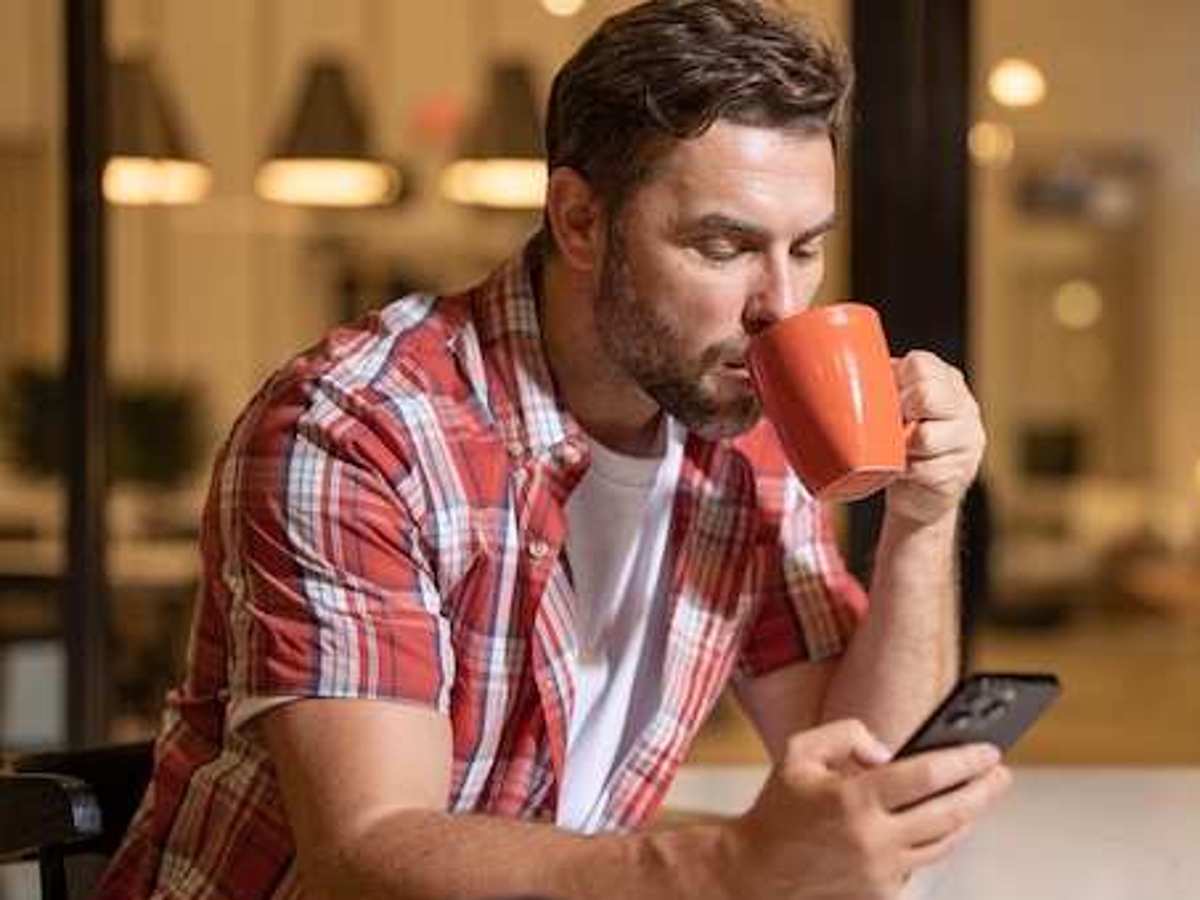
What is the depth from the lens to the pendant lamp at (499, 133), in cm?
371.5
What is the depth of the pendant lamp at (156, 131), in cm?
346.7
